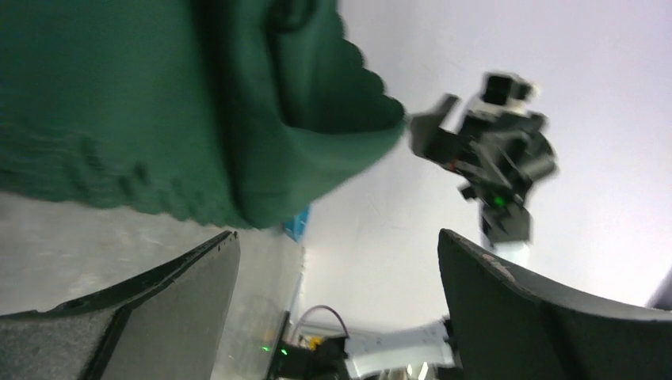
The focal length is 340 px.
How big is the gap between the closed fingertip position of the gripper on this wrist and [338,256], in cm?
80.1

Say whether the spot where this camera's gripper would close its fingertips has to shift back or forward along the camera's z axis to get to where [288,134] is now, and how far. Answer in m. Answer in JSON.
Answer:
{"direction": "forward", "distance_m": 0.043}

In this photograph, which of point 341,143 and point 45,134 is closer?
point 45,134

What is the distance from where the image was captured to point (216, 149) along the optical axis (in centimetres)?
22.7

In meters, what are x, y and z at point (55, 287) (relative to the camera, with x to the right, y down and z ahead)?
(-0.106, 0.036, 0.126)

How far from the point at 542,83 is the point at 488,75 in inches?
11.96

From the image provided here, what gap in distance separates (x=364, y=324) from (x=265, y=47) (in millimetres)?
988

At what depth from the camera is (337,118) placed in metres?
0.338

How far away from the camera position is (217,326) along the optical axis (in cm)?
12.0

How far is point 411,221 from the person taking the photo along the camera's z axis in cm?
86.3

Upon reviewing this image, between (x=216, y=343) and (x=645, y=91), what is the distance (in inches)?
34.81

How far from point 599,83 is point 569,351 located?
0.810m

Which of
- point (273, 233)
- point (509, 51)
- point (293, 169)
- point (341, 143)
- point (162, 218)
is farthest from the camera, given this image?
point (509, 51)

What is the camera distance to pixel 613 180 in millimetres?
755

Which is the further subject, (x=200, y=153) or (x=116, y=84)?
(x=200, y=153)

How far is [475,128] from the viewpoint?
0.471m

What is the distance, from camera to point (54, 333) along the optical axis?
52mm

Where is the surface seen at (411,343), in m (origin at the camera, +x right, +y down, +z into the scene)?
(0.130, 0.281, 0.631)

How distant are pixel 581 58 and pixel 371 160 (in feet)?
2.016

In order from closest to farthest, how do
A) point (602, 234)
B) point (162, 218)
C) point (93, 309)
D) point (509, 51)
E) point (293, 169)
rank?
point (93, 309) < point (162, 218) < point (293, 169) < point (509, 51) < point (602, 234)

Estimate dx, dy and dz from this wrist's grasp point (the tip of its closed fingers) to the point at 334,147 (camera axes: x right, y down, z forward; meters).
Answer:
(-0.003, -0.049, 0.088)

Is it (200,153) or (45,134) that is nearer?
(45,134)

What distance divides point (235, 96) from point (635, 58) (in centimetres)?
79.9

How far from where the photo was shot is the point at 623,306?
0.214 ft

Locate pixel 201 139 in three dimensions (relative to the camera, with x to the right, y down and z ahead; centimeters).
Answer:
(-8.4, -3.1, 20.4)

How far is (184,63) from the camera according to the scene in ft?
0.537

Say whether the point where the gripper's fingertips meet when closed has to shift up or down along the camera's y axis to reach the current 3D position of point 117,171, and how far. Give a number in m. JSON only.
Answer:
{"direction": "up", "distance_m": 0.027}
